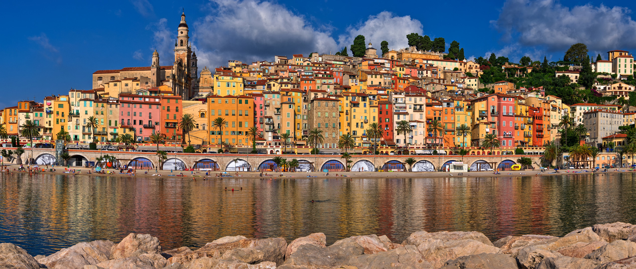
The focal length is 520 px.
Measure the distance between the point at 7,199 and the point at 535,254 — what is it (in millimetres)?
53098

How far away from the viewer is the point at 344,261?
22828mm

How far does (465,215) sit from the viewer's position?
46844mm

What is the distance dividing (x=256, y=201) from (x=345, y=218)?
46.6ft

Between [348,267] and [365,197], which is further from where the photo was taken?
[365,197]

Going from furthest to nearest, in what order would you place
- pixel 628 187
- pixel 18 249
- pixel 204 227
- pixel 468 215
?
pixel 628 187
pixel 468 215
pixel 204 227
pixel 18 249

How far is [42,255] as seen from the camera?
2734 cm

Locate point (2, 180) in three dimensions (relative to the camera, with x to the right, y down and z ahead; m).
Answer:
(-46.10, 6.70, 75.94)

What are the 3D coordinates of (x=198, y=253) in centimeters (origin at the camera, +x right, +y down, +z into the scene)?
(-552, 550, 2398)

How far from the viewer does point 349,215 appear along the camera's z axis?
45.9 metres

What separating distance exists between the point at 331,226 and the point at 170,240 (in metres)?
12.4

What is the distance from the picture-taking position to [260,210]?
48.5 m

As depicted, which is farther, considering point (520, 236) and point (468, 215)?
point (468, 215)

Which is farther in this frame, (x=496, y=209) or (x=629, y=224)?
(x=496, y=209)

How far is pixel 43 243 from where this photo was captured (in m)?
32.9

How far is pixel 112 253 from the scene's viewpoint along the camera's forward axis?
80.1 ft

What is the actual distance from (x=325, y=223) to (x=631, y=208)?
3212 cm

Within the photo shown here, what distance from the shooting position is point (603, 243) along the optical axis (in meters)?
22.3

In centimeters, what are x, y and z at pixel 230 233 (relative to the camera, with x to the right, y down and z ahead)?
(-621, 697, 3669)

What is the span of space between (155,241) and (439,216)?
28.2 metres

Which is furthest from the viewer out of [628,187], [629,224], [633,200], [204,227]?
[628,187]

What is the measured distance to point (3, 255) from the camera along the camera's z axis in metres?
18.8

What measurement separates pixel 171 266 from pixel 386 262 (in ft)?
29.4
